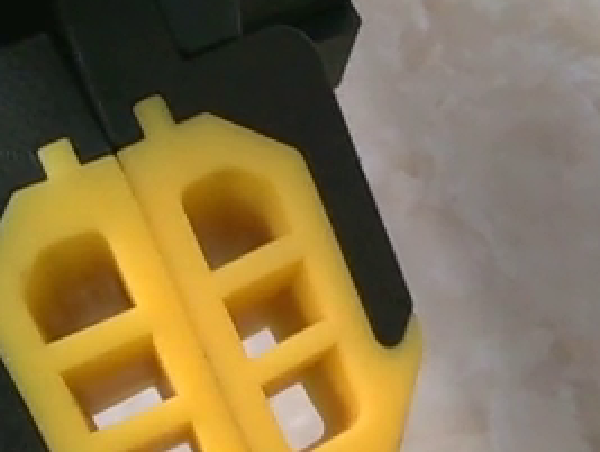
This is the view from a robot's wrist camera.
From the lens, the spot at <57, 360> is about 9 centimetres away.
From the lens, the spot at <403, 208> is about 34 centimetres away.
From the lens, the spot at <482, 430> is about 28 centimetres away.
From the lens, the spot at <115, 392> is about 11 centimetres away.
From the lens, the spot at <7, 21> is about 10 centimetres away.
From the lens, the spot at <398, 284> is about 10 centimetres away.
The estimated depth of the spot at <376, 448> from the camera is 10 centimetres.
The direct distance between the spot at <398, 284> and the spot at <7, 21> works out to 5 centimetres.
